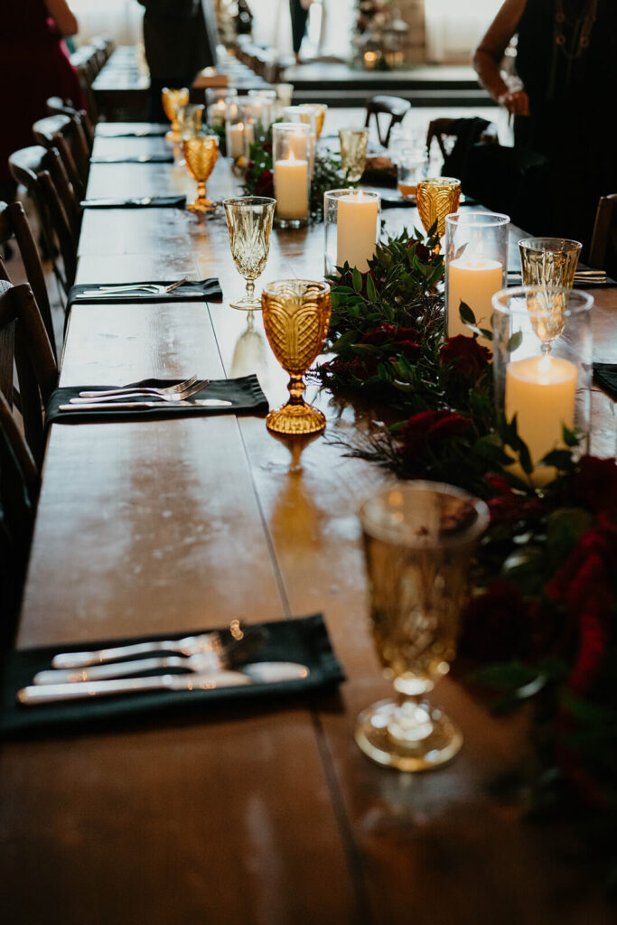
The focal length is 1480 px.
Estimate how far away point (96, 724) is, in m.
1.051
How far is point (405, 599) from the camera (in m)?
0.983
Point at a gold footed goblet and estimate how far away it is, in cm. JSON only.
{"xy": [416, 614], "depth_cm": 98.5}
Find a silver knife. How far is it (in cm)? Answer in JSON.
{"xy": [163, 684], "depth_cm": 107.9}
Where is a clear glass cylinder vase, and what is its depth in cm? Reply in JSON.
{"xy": [542, 371], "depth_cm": 128.1}
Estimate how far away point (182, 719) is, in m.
1.060
